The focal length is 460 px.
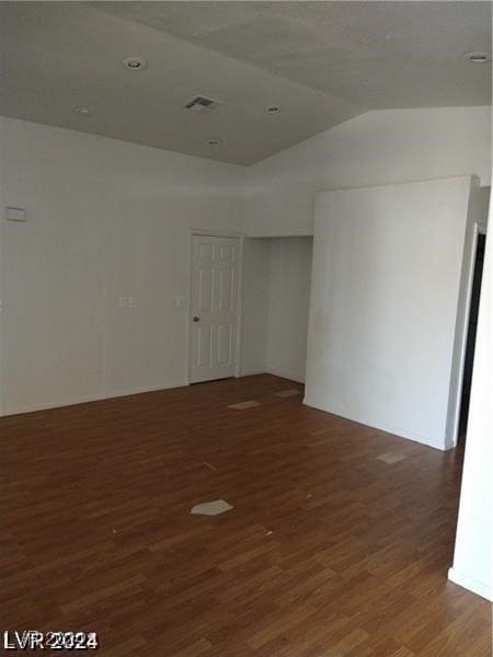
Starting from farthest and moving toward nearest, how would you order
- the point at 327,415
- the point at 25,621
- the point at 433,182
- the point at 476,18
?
the point at 327,415 → the point at 433,182 → the point at 476,18 → the point at 25,621

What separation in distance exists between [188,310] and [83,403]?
1.74m

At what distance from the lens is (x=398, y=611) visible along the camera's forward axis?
2.16 meters

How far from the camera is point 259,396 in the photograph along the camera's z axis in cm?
571

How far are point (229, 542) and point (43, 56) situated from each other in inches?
141

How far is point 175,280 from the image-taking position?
19.1 ft

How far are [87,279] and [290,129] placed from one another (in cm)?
279

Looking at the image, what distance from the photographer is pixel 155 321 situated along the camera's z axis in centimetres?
568

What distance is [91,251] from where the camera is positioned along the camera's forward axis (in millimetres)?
5051

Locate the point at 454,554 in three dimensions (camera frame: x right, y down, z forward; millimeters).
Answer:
(1122, 1222, 2490)

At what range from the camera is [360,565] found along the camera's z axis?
2.49 meters

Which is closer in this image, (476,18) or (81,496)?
(476,18)

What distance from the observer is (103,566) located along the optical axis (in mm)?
2400

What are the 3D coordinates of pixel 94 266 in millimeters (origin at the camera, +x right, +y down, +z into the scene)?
(-1678, -685, 5098)

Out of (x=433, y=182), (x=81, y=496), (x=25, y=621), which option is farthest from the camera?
(x=433, y=182)

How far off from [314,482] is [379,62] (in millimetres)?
3113

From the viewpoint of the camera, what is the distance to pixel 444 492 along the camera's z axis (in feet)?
11.1

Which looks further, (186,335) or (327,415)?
(186,335)

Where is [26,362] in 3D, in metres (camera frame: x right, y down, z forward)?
(-2.25, 0.35, 4.71)

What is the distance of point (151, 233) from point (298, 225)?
70.2 inches

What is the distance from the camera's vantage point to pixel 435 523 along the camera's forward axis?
9.64 ft

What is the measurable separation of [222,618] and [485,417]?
155cm

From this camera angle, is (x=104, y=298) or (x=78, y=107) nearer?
(x=78, y=107)
